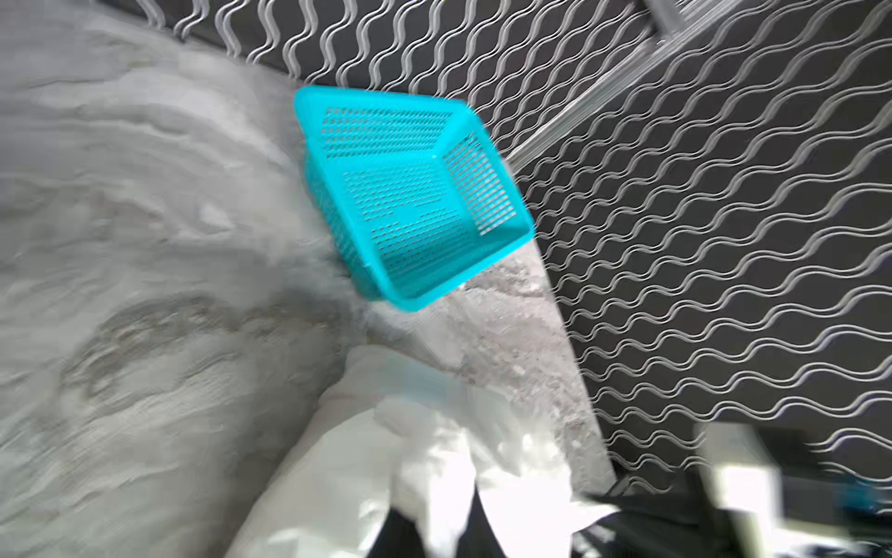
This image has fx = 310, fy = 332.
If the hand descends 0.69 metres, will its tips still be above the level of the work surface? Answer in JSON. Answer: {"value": false}
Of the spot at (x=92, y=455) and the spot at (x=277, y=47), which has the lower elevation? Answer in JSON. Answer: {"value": "spot at (x=92, y=455)"}
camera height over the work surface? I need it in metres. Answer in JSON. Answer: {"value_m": 0.363}
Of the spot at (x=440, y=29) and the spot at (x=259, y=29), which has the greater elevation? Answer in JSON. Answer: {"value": "spot at (x=440, y=29)"}
